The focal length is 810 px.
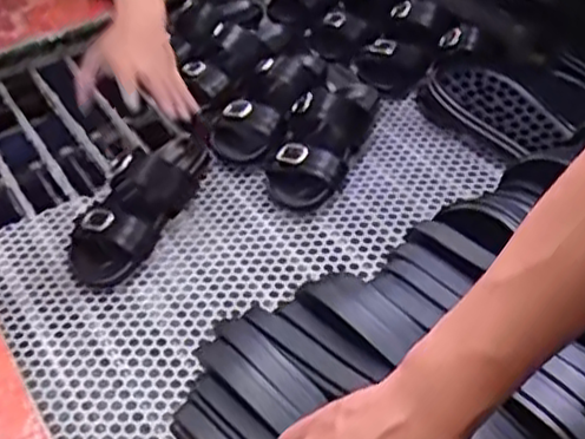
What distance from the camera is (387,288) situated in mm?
745

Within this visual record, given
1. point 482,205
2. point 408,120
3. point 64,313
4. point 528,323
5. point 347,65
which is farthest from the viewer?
point 347,65

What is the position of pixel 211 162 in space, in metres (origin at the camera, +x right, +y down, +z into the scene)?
(-0.104, -0.074, 1.050)

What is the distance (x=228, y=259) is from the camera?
938 mm

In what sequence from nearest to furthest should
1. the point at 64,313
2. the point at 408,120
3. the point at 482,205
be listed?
the point at 482,205
the point at 64,313
the point at 408,120

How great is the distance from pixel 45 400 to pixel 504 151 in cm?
61.7

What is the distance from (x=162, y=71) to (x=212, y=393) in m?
0.414

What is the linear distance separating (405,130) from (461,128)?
0.074 m

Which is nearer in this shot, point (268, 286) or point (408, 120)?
point (268, 286)

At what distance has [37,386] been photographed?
2.685ft

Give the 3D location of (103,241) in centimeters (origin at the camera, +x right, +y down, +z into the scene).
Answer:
(-21.8, 2.5, 93.7)

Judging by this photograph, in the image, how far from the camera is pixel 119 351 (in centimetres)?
85.7

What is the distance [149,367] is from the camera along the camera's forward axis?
0.834 metres

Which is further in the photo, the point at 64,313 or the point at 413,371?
the point at 64,313

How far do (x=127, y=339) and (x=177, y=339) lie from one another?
54 millimetres

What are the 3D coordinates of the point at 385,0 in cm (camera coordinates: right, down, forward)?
(14.2, -33.5, 124.1)

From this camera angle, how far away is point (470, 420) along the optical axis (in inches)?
18.62

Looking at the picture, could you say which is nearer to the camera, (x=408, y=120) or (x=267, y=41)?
(x=408, y=120)

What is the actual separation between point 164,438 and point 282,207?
12.90 inches

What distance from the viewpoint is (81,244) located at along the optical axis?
939mm

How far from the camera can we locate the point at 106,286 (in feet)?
2.970

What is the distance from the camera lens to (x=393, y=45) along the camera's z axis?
1175 mm

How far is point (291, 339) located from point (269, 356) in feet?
0.090
